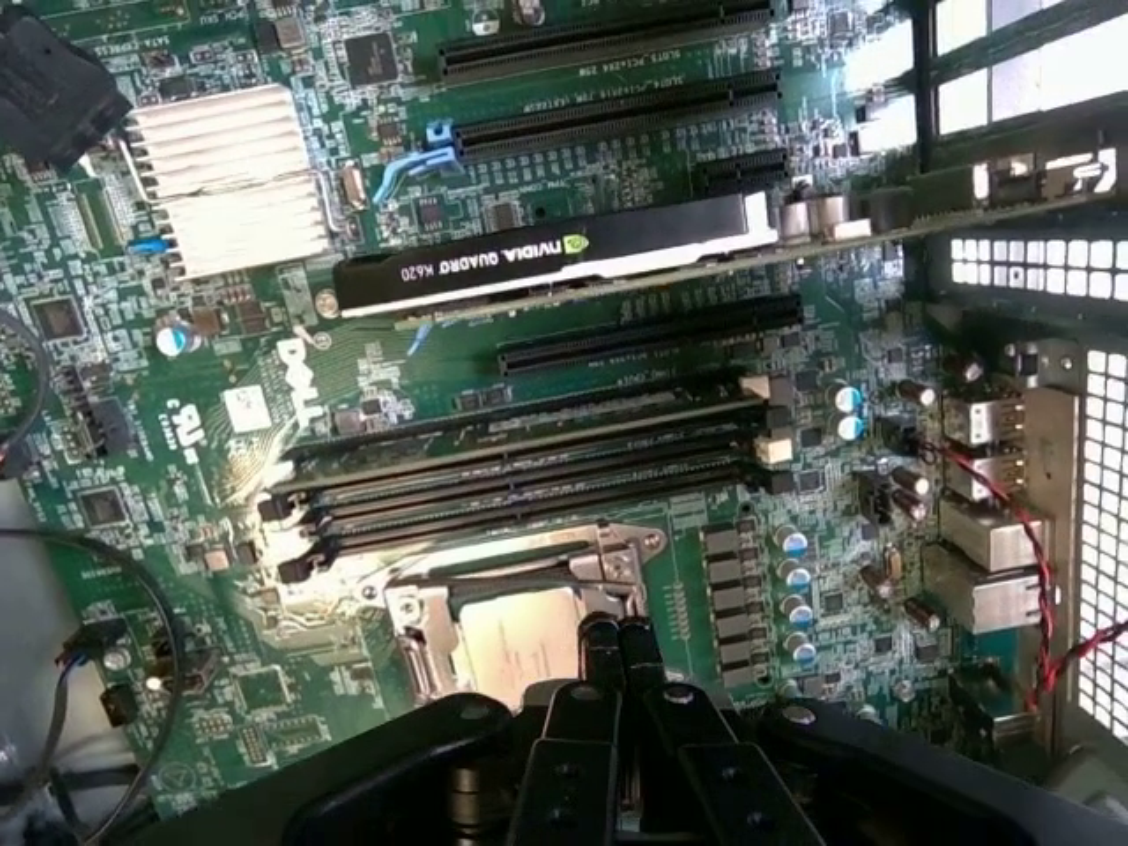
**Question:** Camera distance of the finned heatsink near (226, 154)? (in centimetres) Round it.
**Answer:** 18 cm

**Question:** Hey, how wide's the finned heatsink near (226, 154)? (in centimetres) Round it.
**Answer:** 4 cm

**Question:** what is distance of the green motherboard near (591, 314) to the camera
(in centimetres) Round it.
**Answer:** 21 cm

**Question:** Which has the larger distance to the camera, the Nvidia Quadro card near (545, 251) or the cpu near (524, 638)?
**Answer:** the cpu

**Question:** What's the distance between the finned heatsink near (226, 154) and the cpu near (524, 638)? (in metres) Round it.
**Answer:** 0.17 m

